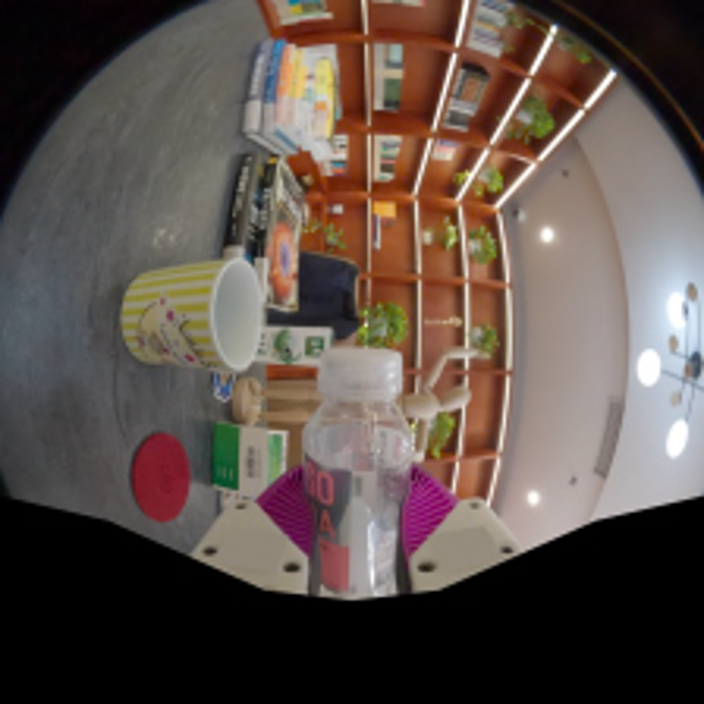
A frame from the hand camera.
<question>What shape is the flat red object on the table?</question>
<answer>Round</answer>
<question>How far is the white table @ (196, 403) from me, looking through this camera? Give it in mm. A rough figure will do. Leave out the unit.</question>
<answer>255</answer>
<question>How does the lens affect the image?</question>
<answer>Strong fisheye distortion with black edges</answer>
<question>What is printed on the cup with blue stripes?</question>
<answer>The cup's stripes are yellow, not blue, and it has a cartoon-like design printed on it.</answer>
